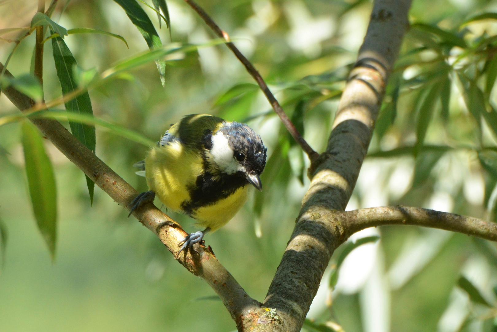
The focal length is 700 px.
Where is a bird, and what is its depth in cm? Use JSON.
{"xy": [202, 171], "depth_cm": 36.2}
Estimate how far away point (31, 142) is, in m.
0.231
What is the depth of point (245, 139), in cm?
37.5
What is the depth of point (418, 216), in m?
0.271
